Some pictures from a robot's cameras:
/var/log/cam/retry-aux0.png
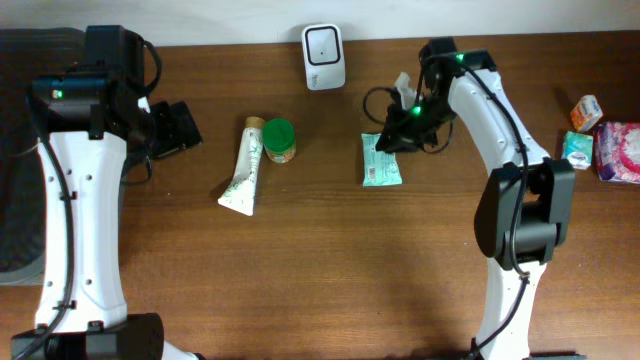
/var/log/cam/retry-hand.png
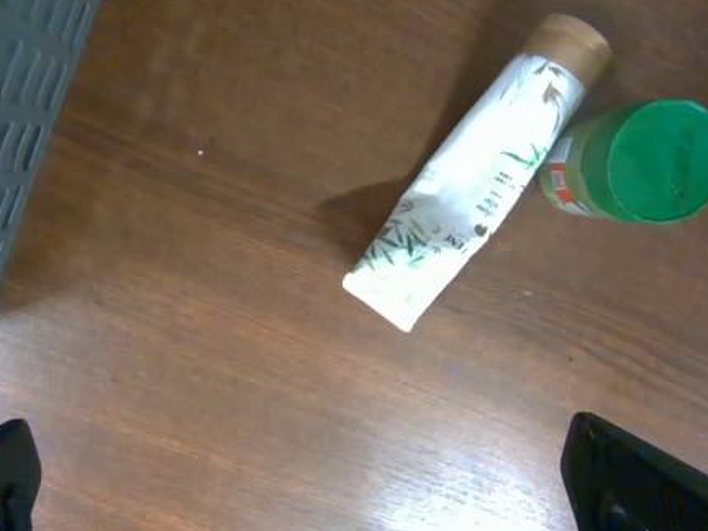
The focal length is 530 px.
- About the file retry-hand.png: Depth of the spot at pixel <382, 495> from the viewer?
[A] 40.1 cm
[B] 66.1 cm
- [A]
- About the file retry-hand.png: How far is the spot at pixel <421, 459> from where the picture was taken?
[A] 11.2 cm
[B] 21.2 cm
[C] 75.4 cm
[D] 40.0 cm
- [D]
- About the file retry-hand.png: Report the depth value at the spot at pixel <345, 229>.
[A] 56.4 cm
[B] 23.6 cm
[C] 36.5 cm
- [C]
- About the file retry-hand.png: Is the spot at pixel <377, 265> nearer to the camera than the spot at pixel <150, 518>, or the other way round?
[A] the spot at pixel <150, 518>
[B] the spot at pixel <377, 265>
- [B]
